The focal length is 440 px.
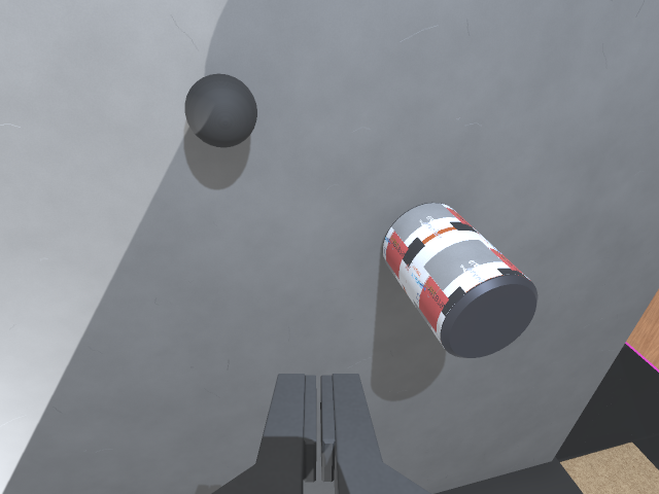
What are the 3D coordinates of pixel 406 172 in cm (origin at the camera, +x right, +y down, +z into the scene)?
(6.0, -5.8, 34.6)

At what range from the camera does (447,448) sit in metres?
0.611

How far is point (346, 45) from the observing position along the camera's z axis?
0.923 ft

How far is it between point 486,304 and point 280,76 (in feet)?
0.643

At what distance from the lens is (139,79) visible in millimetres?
258

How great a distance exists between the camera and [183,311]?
356mm

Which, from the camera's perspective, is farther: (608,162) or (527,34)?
(608,162)

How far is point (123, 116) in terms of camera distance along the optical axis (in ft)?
0.872

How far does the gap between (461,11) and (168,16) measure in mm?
184

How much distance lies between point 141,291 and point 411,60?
256 mm

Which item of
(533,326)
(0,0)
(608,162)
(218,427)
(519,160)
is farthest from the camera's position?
(533,326)

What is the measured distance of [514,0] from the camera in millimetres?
297

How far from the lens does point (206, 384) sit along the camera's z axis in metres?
0.409

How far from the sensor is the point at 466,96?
1.069 ft

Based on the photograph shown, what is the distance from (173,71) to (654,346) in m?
1.921

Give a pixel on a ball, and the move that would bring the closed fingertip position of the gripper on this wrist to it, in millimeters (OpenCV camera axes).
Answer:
[220, 110], offset (-57, -104, 150)

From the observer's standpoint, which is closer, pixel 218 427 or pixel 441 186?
pixel 441 186

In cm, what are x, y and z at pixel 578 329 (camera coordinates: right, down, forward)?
(30.5, 10.2, 54.4)

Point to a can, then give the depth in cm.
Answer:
(458, 281), 29.1 cm
